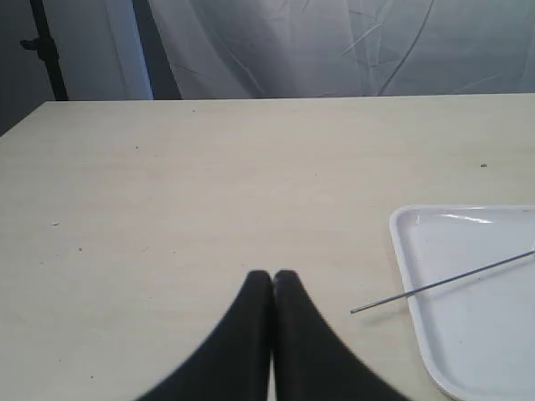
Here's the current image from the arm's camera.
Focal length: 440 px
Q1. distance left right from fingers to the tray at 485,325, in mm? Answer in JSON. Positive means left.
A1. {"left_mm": -150}

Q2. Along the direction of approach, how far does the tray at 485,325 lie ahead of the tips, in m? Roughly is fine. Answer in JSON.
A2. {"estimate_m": 0.16}

